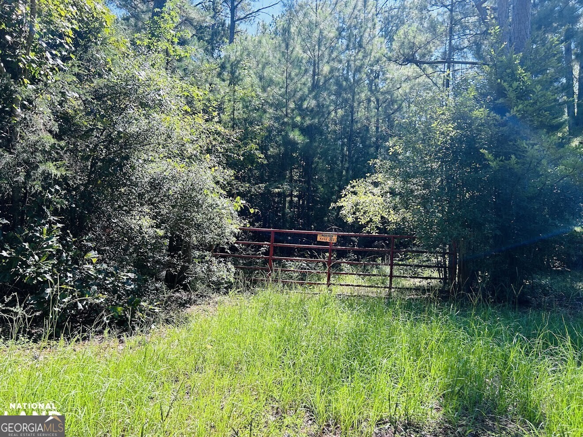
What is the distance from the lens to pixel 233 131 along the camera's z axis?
11.3 meters

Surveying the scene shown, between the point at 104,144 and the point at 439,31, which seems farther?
the point at 439,31

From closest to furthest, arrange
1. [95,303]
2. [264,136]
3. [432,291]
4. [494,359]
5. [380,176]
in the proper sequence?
[494,359], [95,303], [432,291], [380,176], [264,136]

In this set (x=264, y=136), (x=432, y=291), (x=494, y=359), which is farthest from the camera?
(x=264, y=136)

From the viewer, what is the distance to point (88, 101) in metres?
5.05

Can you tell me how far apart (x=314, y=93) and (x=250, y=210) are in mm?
6846

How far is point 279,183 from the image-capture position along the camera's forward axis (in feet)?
41.5

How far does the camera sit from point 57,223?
15.2 feet

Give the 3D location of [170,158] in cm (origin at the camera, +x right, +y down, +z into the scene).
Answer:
(-213, -106, 624)

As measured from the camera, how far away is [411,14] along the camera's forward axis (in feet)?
44.8

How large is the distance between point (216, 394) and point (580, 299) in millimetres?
7455

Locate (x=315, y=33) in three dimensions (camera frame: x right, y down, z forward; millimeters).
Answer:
(864, -6600, 12633)

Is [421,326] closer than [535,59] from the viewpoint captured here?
Yes

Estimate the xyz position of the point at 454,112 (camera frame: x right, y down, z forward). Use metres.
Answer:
(2.92, -1.90, 6.36)

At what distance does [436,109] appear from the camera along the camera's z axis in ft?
21.9

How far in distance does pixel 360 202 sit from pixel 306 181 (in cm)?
519

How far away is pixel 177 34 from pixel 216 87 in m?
2.01

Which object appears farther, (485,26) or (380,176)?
(485,26)

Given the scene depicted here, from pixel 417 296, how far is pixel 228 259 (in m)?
3.93

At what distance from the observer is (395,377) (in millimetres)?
3021

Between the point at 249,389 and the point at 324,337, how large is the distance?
113 cm

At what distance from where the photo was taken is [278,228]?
13344mm

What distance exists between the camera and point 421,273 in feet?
28.5
